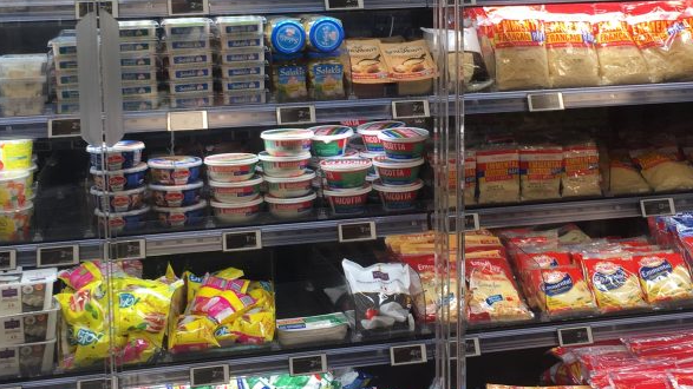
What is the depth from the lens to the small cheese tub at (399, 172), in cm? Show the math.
Edge pixels: (373, 167), (423, 167)
True size parallel to the image plane: about 14.1 cm
Apparent size = 423 - 373 = 50 px
Focal length: about 910 px
Distance from the camera = focal length * true size / apparent size = 910 * 14.1 / 50 = 256.6 cm
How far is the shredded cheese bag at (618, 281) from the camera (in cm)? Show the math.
Edge pixels: (605, 257), (622, 311)
True size parallel to the image plane: about 16.2 cm
Apparent size = sqrt((622 - 605)^2 + (311 - 257)^2) = 57 px
Distance from the camera = focal length * true size / apparent size = 910 * 16.2 / 57 = 258.6 cm
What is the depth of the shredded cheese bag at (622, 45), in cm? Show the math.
Edge pixels: (613, 3), (626, 84)
True size parallel to the image plane: about 24.4 cm
Apparent size = sqrt((626 - 613)^2 + (84 - 3)^2) = 82 px
Distance from the camera = focal length * true size / apparent size = 910 * 24.4 / 82 = 270.8 cm
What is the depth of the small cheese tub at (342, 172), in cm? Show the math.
Edge pixels: (319, 173), (372, 168)
True size parallel to the image plane: about 14.7 cm
Apparent size = sqrt((372 - 319)^2 + (173 - 168)^2) = 53 px
Distance from the camera = focal length * true size / apparent size = 910 * 14.7 / 53 = 252.4 cm
